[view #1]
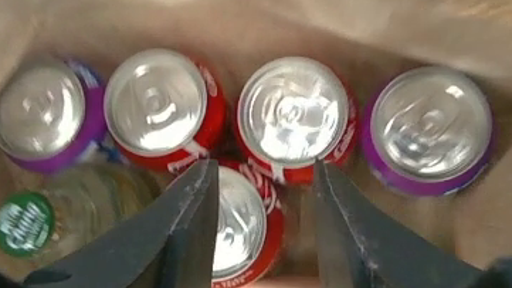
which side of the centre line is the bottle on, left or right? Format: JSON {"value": "left"}
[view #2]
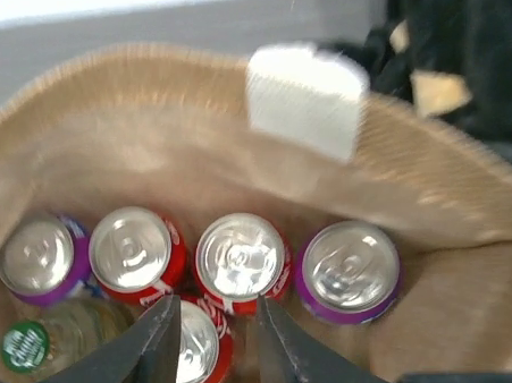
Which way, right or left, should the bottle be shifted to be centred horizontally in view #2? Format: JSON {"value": "right"}
